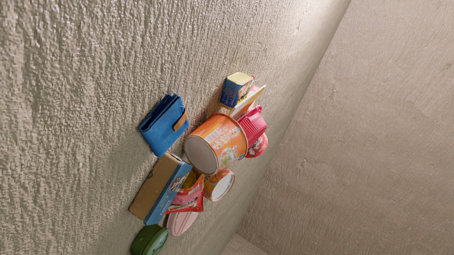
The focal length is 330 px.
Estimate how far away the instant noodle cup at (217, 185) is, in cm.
101.3
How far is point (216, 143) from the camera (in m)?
0.810
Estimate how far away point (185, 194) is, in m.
0.899
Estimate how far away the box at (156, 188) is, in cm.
78.5
